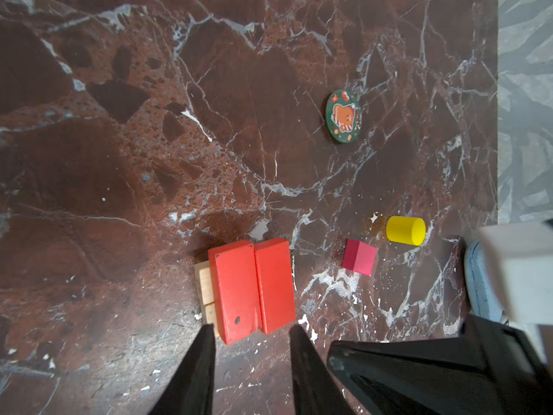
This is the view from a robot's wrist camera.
To switch this shot from landscape to portrait, suppose you rotate it a quarter turn to the right, clockwise. Would the yellow cylinder seen at column 405, row 230 then sit below or above the tan bars?
below
To help a person at the camera spot the magenta cube seen at column 358, row 257, should I tell them it's left or right of the tan bars?
right
If the gripper traveled in a straight line from the camera to each object, which trip would be shorter, the tan bars or the yellow cylinder seen at column 405, row 230?
the tan bars
If the camera pans steadily, which direction, left or right, keeps the yellow cylinder seen at column 405, row 230 in view the longest?
right
